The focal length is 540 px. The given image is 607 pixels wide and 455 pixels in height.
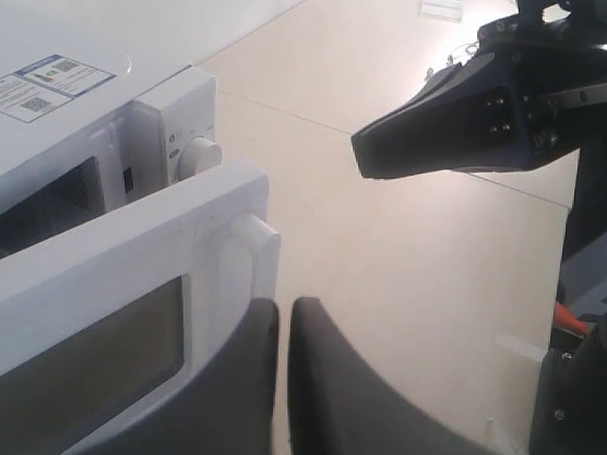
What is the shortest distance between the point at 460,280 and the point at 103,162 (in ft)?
1.45

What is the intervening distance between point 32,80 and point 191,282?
0.675 ft

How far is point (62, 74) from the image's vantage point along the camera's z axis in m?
0.42

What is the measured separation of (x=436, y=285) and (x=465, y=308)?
43mm

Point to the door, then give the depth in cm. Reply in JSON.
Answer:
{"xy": [64, 303], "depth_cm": 29.2}

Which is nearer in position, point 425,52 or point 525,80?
point 525,80

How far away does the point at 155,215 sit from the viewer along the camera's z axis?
1.045ft

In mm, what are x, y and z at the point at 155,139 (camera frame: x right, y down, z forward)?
(-117, -70, 422)

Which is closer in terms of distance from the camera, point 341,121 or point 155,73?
point 155,73

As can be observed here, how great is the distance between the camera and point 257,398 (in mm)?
75

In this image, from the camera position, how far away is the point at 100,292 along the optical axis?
308 millimetres

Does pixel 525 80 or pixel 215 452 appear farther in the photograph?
pixel 525 80

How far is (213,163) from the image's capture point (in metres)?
0.47

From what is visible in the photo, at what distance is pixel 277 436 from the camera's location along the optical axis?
6.3 centimetres

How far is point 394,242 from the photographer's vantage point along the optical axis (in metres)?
0.70

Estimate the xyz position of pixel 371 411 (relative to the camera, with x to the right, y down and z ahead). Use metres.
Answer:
(0.009, 0.024, 0.071)

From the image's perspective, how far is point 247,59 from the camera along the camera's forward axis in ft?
3.50

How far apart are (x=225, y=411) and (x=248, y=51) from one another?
1098 mm
